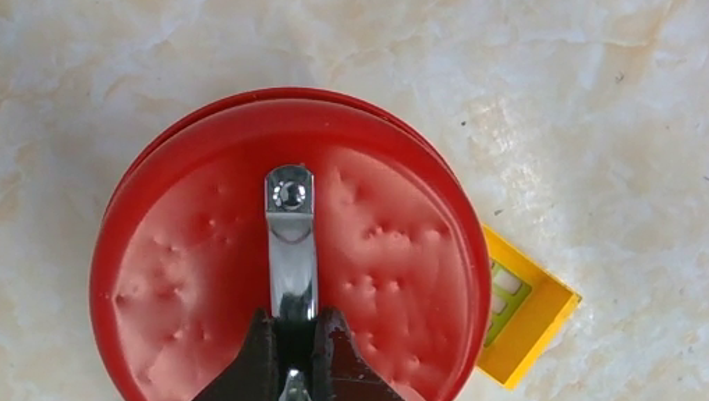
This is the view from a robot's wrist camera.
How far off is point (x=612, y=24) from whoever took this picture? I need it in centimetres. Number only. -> 35.0
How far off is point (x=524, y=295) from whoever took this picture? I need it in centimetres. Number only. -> 35.5
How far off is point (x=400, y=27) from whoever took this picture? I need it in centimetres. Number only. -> 33.0
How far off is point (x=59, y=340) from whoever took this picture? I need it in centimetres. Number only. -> 31.4
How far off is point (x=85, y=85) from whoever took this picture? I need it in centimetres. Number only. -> 30.4
